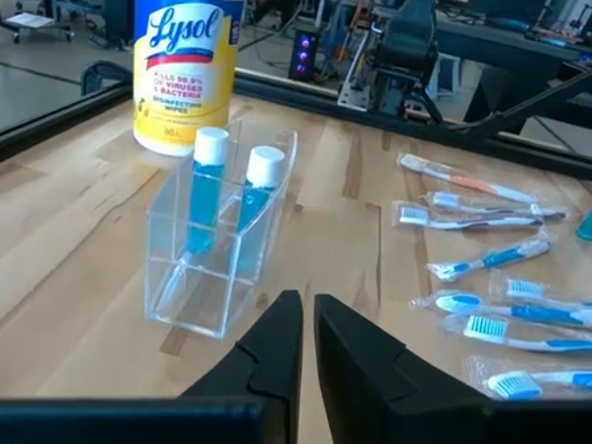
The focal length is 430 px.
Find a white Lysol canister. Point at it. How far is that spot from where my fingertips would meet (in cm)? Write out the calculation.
Where the fingertips would meet: pixel (308, 311), depth ~ 11.0 cm
White Lysol canister: pixel (184, 66), depth ~ 42.9 cm
Ahead = object depth - fingertip depth = 42.9 - 11.0 = 31.9 cm
Right of the fingertips ~ -9.5 cm
Down from the fingertips ~ -19.0 cm
Distance = sqrt(ahead**2 + right**2 + down**2) = sqrt(31.9**2 + (-9.5)**2 + (-19.0)**2) = 38.3 cm
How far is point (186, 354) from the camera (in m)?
0.271
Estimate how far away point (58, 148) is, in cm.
45.4
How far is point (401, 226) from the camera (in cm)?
44.6
